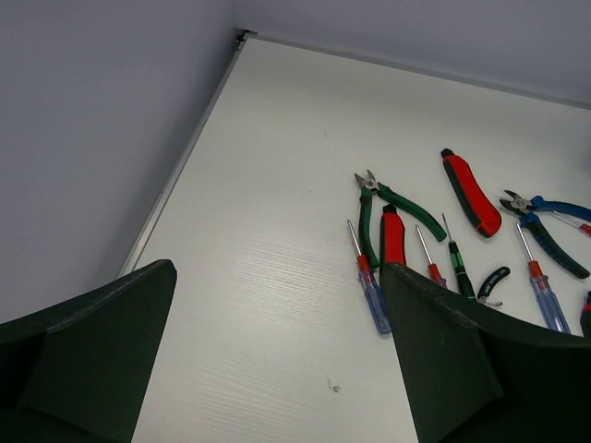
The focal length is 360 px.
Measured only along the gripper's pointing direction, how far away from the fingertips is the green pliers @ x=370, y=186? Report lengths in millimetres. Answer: 294
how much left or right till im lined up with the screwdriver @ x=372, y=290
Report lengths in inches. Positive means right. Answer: 4.1
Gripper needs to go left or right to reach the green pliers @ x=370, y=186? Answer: right
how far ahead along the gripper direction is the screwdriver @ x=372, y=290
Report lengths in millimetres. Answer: 142
